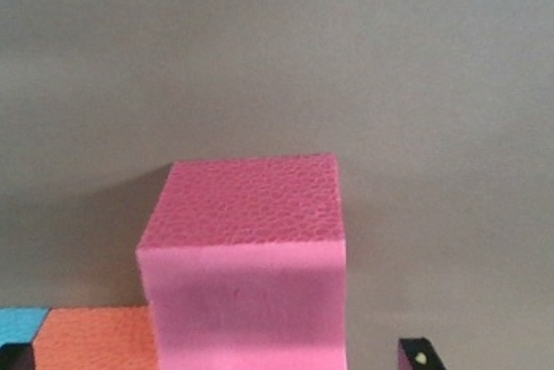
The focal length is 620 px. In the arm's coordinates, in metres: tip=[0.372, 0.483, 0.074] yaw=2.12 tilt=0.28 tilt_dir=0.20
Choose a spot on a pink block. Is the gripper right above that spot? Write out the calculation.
Pink block: at (240, 256)
Going straight down, the gripper lands at: (227, 309)
Offset right in the picture: about 0.004 m
Offset up in the picture: about 0.018 m
Picture right, in the arm's axes = (cos(yaw), sin(yaw)) = (cos(2.12), sin(2.12)) = (-0.522, 0.853)
Picture up, in the arm's axes = (-sin(yaw), cos(yaw)) = (-0.853, -0.522)
Move = offset right * picture right + offset up * picture up = 0.004 * (-0.522, 0.853) + 0.018 * (-0.853, -0.522) = (-0.017, -0.006) m
Goal = tip + move = (0.372, 0.483) + (-0.017, -0.006) = (0.355, 0.477) m
Distance to move = sqrt((-0.017)^2 + (-0.006)^2) = 0.018 m
Lined up (within 0.02 m)? 0.018 < 0.02, so yes
